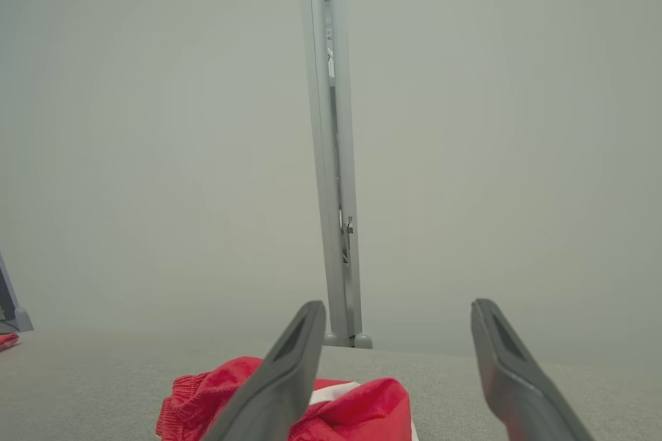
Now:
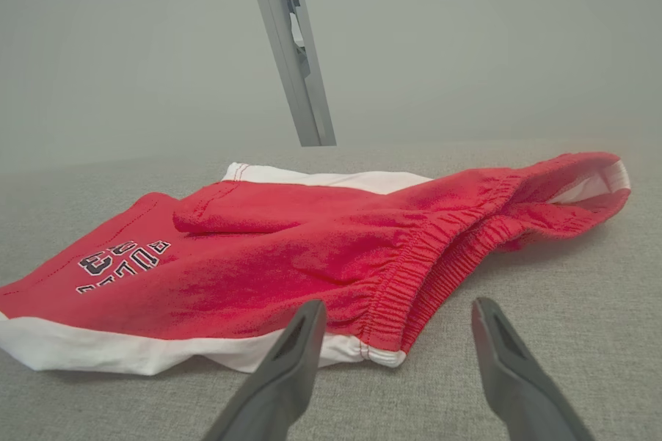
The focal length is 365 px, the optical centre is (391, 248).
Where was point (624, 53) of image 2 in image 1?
[604, 285]
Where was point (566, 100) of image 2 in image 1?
[559, 316]
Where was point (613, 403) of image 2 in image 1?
out of view
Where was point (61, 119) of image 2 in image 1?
[113, 279]
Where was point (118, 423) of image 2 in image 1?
out of view
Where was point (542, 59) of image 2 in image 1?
[537, 284]
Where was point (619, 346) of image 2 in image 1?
out of view
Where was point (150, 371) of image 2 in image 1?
out of view
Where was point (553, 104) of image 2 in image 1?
[549, 318]
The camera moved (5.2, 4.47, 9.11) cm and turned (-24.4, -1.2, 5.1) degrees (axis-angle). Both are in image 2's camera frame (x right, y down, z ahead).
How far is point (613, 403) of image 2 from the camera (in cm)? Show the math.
In image 1: out of view, so can't triangulate
Estimated depth ~ 15.1 cm
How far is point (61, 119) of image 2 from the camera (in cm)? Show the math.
In image 1: (113, 279)
Lens distortion: too large to triangulate
Estimated depth ~ 77.4 cm
